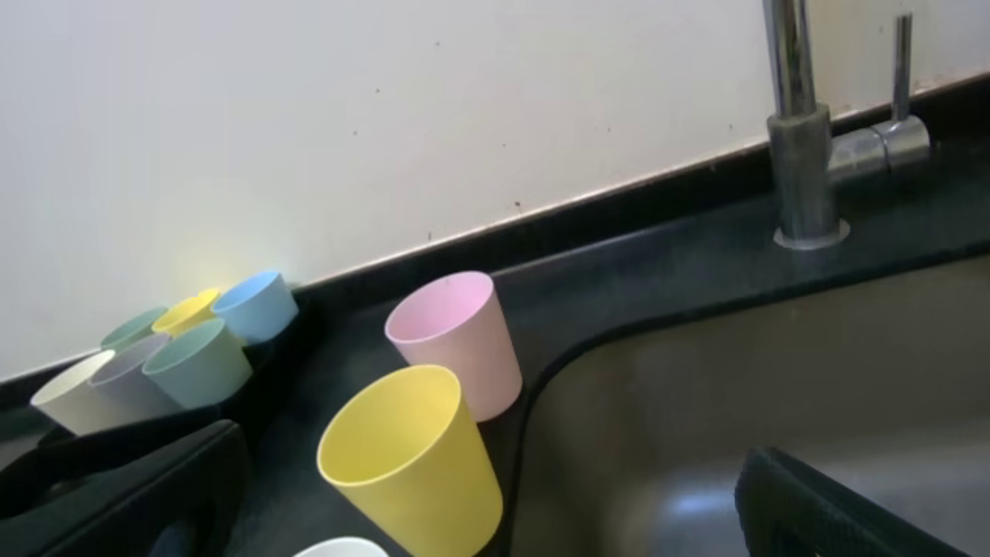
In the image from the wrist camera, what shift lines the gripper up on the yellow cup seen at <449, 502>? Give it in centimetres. left: 2.2 cm / down: 12.0 cm
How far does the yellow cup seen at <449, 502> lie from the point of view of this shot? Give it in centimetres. 23.0 cm
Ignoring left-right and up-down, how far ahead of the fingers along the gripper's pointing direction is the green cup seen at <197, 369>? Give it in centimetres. 26.4 cm
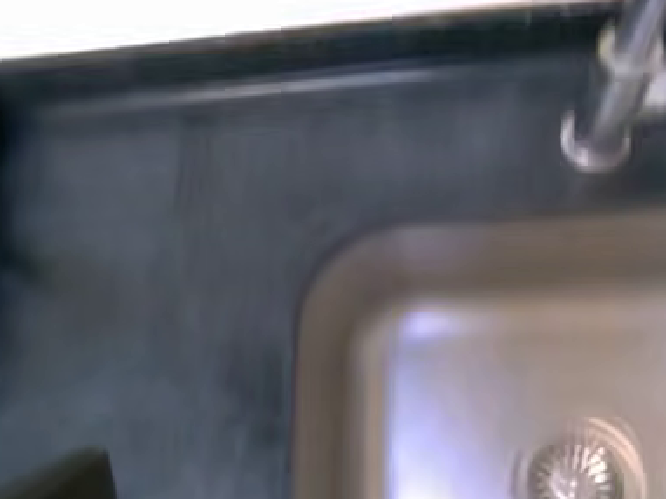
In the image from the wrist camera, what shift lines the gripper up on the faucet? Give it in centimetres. right: 14.6 cm / up: 2.3 cm
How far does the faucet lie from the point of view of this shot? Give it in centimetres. 33.8 cm
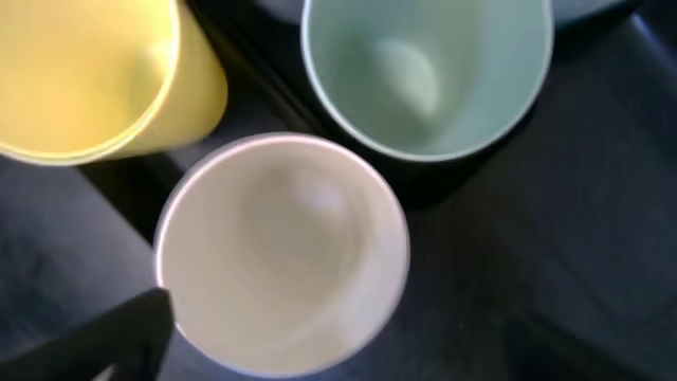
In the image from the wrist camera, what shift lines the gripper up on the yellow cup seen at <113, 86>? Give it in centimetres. left: 10.8 cm / up: 4.4 cm
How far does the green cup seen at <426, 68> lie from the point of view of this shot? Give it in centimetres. 17.9 cm
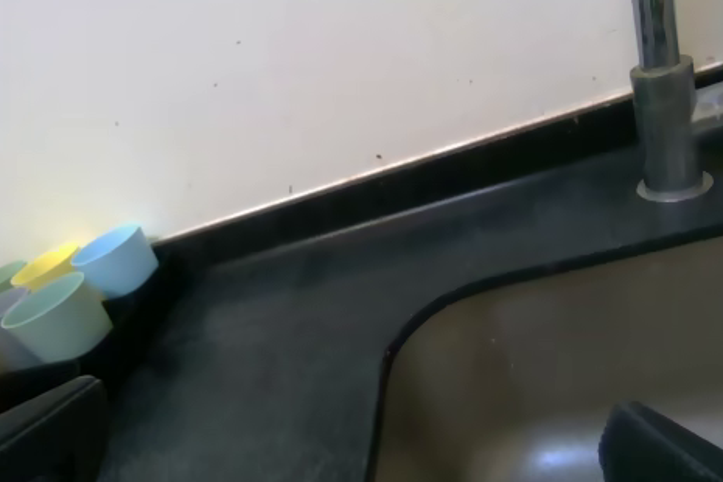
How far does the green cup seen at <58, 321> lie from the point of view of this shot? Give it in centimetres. 42.3 cm
